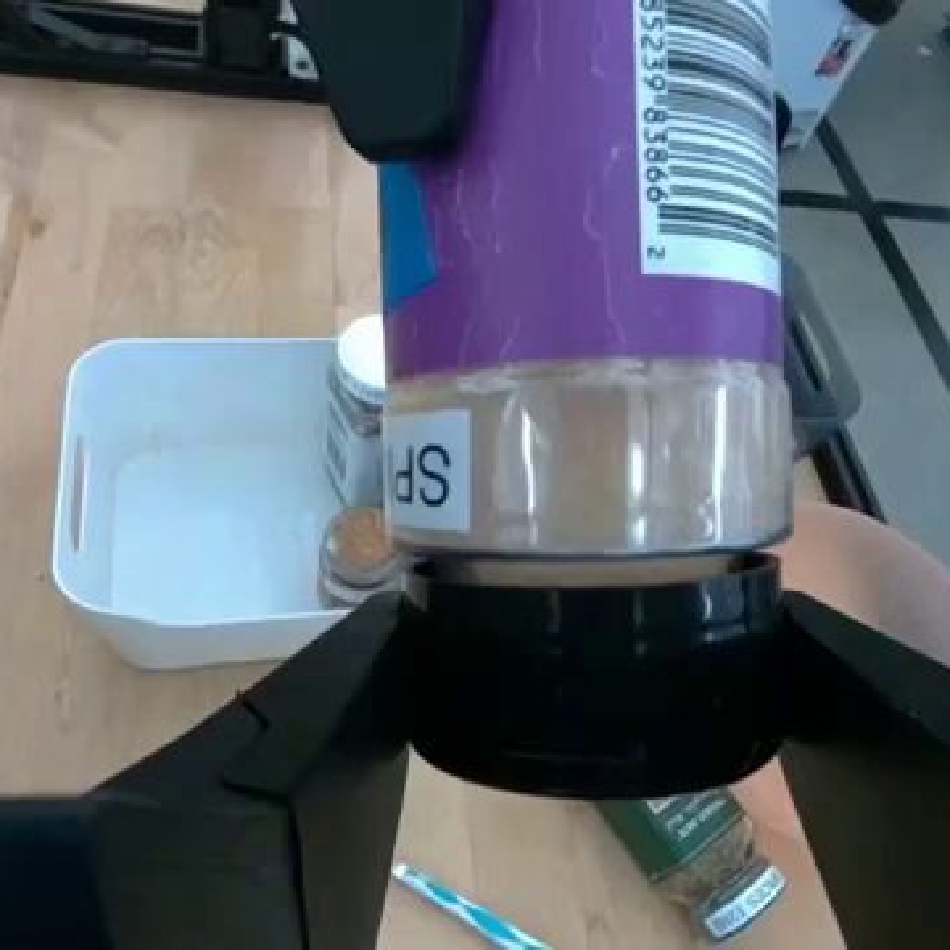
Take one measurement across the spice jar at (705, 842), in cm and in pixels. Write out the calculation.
Actual size ≈ 5.1 cm
Edge pixels: (651, 880), (745, 816)
Size in pixels = √((745 - 651)² + (880 - 816)²) = 114 px
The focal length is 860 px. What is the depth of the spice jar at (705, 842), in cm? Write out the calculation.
Depth = focal length · actual size / size in pixels = 860 · 5.1 / 114 = 38.5 cm
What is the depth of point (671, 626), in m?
0.084
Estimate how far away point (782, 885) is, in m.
0.358
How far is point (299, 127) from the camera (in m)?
0.632
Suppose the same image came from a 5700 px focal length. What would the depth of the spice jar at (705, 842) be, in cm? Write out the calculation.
Depth = focal length · actual size / size in pixels = 5700 · 5.1 / 114 = 255.0 cm
